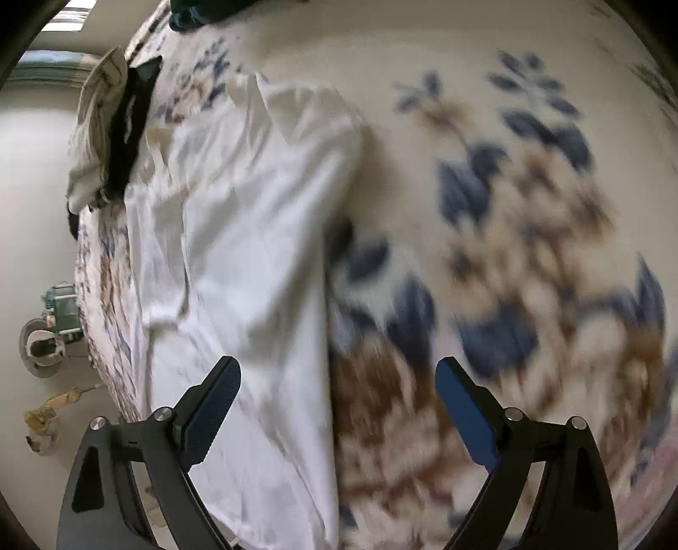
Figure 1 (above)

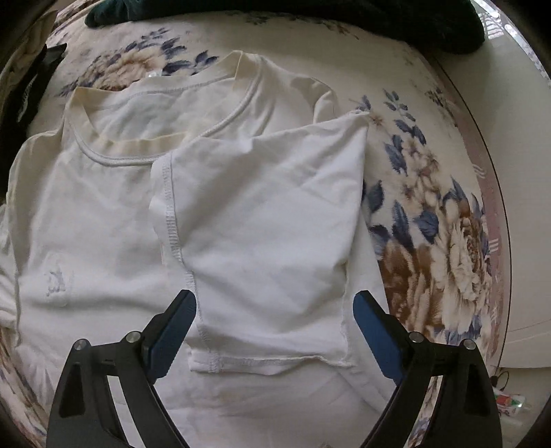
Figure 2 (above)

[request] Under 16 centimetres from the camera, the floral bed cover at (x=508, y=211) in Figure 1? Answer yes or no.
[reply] Yes
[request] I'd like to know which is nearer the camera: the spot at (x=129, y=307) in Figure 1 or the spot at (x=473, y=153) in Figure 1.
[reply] The spot at (x=473, y=153) in Figure 1
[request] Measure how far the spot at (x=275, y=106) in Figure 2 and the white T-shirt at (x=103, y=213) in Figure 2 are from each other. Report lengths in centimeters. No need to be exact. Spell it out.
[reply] Seventeen centimetres
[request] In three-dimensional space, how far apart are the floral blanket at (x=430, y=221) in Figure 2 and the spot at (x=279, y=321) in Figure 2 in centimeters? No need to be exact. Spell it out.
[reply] Twenty centimetres
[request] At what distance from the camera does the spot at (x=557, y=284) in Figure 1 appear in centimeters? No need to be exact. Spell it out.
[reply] Eleven centimetres
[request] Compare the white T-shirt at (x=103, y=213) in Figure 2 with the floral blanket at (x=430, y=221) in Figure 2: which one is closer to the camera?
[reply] The white T-shirt
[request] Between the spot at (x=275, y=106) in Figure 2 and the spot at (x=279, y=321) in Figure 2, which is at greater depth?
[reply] The spot at (x=275, y=106) in Figure 2
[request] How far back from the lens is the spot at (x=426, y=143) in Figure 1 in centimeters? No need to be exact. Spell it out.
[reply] Fourteen centimetres
